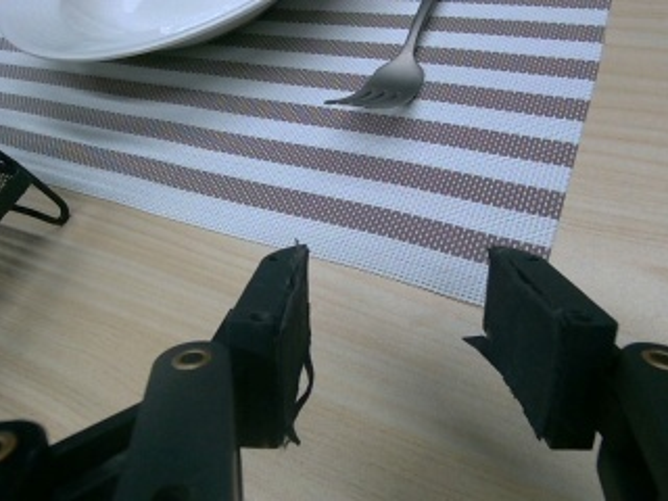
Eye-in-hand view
In this image, is point <140, 42> over 0.3 meters away from the camera? Yes or no? no
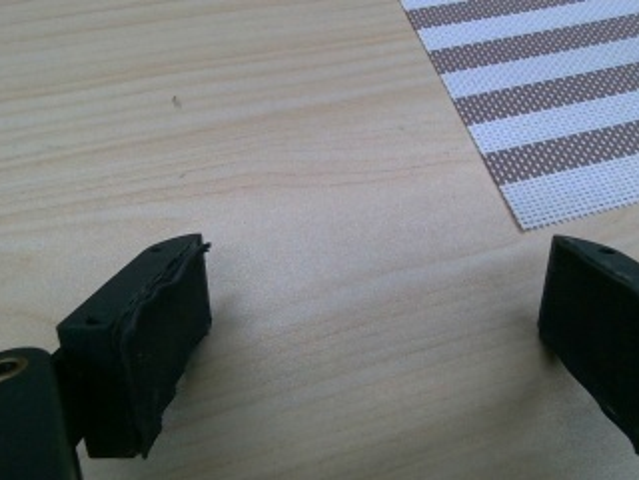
In this image, is point <366, 71> over 0.1 meters away from the camera? Yes or no? yes
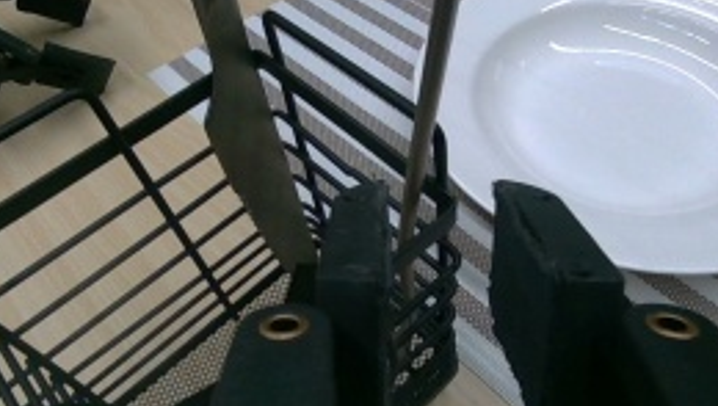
In this image, is point <305, 114> over 0.16 meters away from the camera? Yes or no? yes
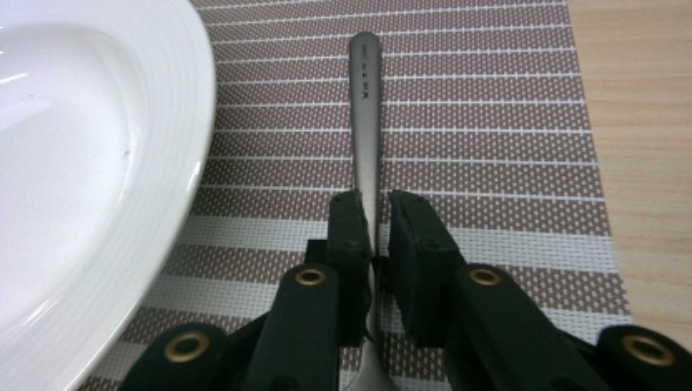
In this image, is point <148, 168> over 0.2 meters away from the camera? Yes or no? no
